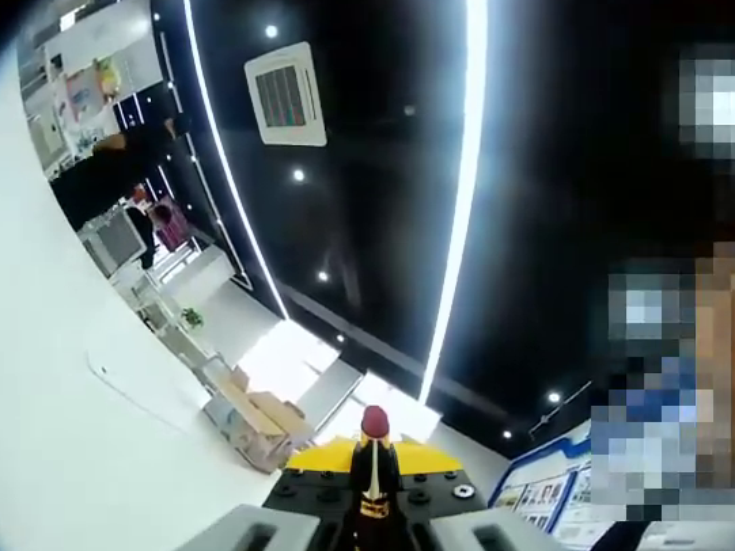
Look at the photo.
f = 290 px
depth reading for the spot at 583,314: 2.0 m.
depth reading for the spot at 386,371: 4.9 m.
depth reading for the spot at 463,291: 2.8 m.
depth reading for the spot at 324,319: 4.9 m.
